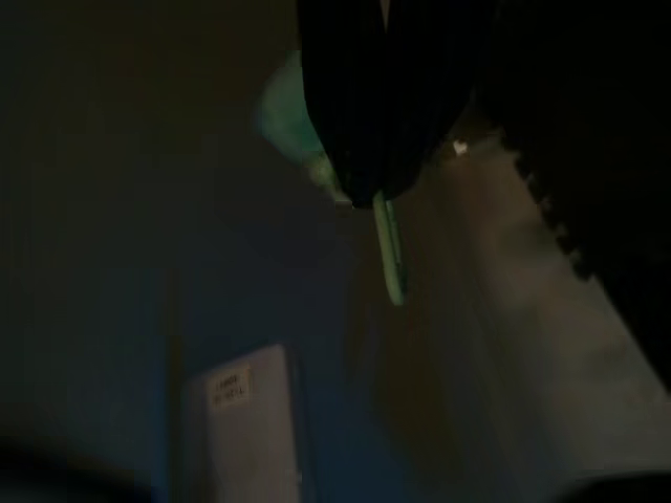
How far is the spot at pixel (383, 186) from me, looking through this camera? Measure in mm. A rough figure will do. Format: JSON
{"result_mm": 95}

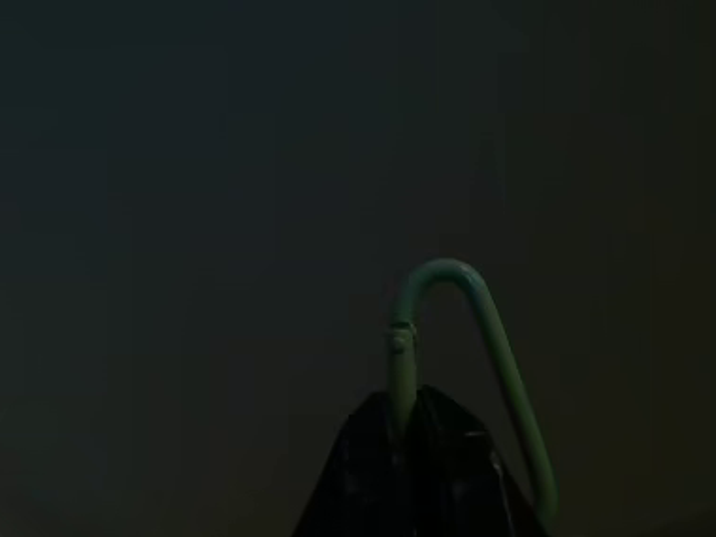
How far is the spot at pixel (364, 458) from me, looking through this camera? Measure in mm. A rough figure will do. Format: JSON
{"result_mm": 85}

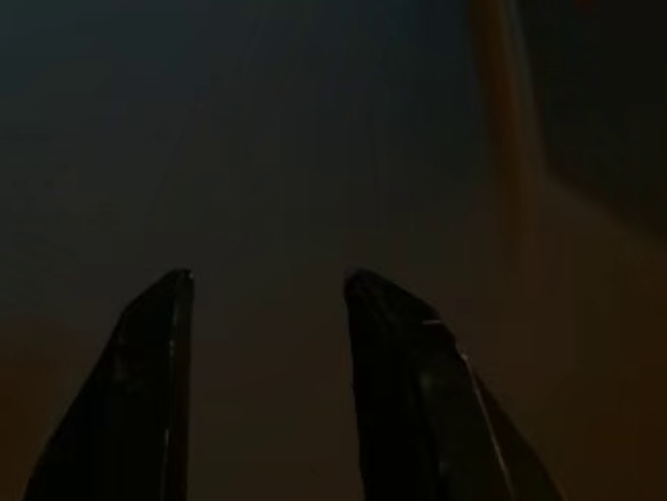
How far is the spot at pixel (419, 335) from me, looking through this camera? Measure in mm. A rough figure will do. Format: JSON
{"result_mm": 92}

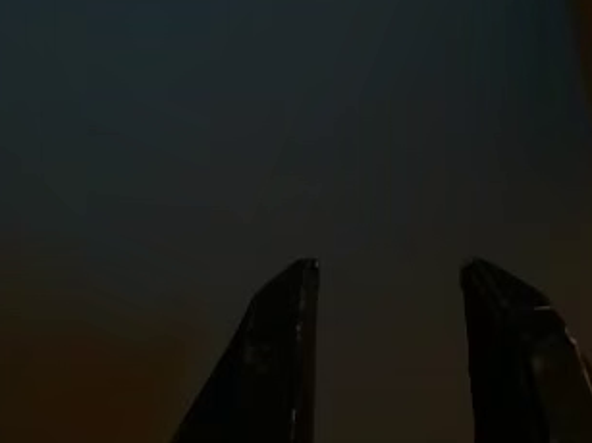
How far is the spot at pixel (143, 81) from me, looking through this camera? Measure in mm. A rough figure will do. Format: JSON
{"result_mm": 151}

